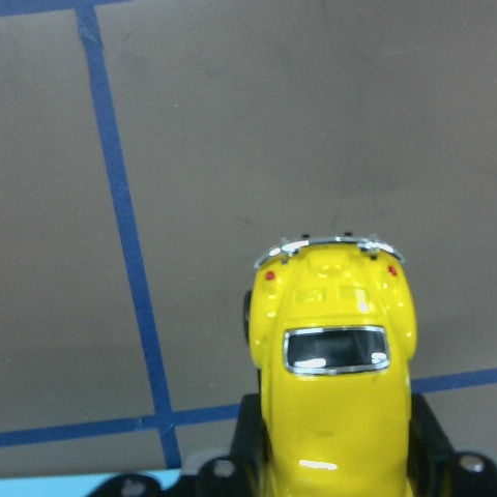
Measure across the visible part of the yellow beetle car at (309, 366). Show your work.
Real span ≈ 3.9 cm
Endpoints: (256, 366), (407, 366)
Span in pixels = 407 − 256 = 151 px
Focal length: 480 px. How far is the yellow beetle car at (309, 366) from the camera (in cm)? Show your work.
Depth = focal length × real span / span in pixels = 480 × 3.9 / 151 = 12.4 cm
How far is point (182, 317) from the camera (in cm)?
27.6
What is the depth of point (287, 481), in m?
0.120
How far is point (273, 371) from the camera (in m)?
0.117
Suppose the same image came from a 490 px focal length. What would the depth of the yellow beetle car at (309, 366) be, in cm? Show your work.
Depth = focal length × real span / span in pixels = 490 × 3.9 / 151 = 12.7 cm
